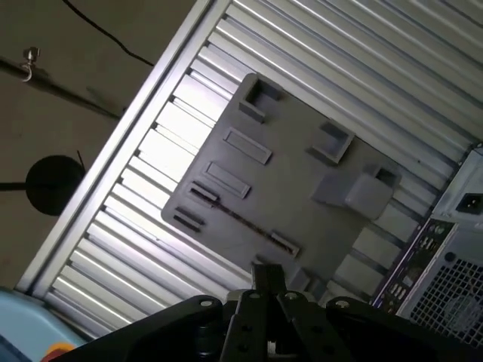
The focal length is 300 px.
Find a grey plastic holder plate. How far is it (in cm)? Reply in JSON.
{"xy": [240, 199], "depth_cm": 35.5}
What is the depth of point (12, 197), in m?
1.18
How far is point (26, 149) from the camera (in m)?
1.18
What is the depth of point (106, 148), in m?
0.36
